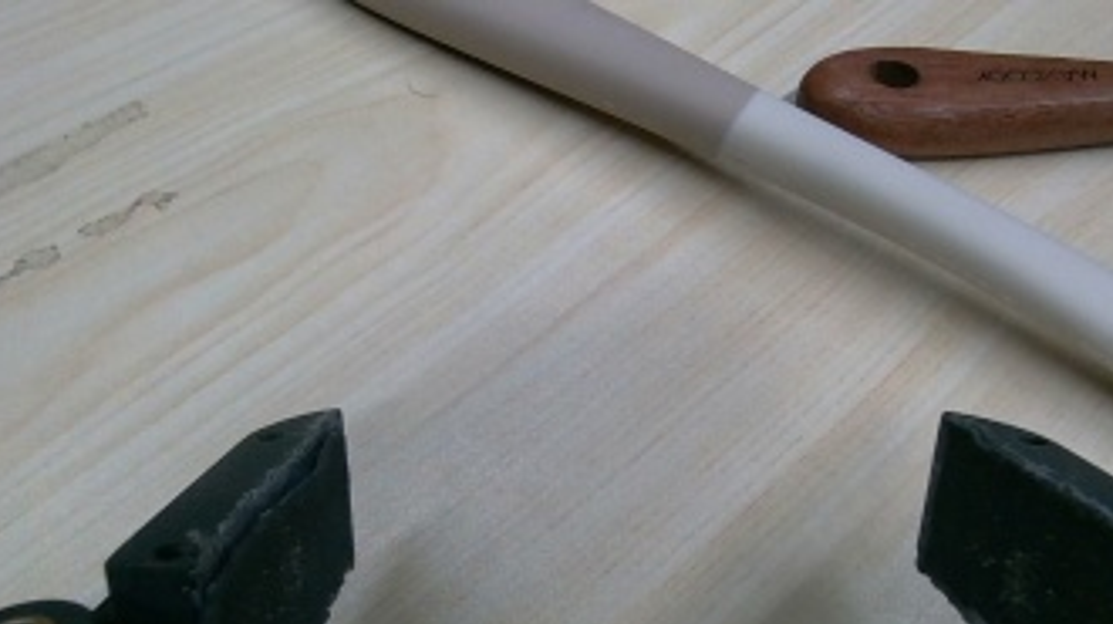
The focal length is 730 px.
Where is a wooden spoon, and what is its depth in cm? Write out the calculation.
Position in the image: (1074, 102)
Opposite edges: (1038, 59), (1038, 150)
Span in the image = 150 - 59 = 91 px
Actual span ≈ 1.8 cm
Depth = focal length × actual span / span in the image = 730 × 1.8 / 91 = 14.4 cm
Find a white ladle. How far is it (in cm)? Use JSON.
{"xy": [939, 220], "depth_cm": 12.6}
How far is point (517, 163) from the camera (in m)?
0.150
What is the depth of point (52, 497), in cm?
11.4
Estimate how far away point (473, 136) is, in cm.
15.2
